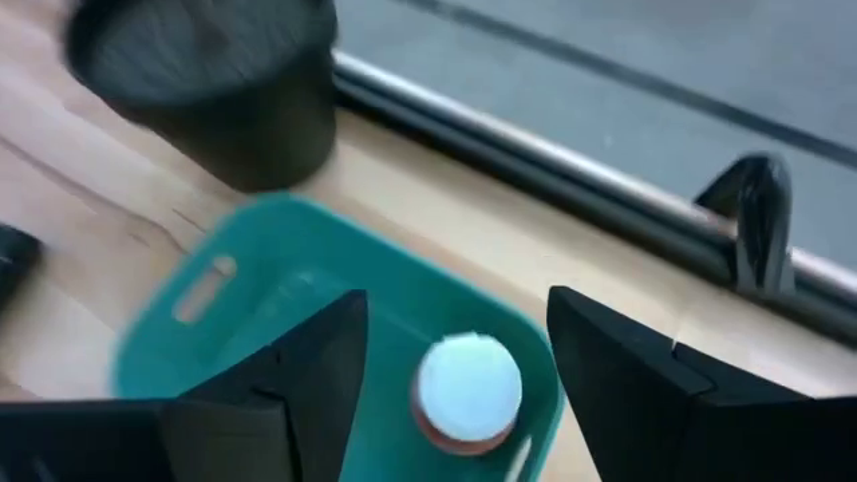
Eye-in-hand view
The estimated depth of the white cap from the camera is 11.3 cm.
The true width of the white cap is 2.6 cm.
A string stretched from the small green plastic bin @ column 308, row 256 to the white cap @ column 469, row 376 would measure 13.4 cm.
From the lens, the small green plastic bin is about 22.3 cm away.
